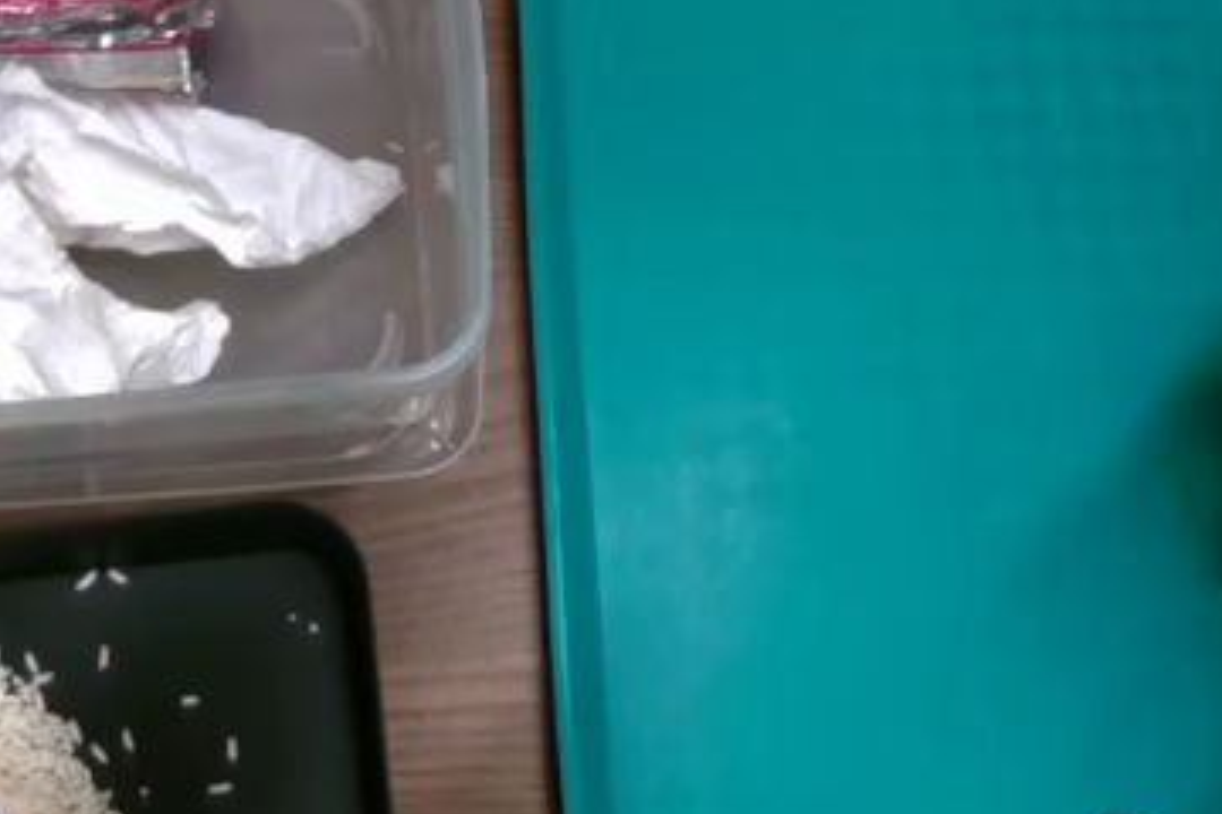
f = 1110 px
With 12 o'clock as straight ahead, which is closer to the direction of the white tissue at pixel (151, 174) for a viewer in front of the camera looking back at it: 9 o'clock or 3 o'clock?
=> 3 o'clock
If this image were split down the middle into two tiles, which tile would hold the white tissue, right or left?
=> left
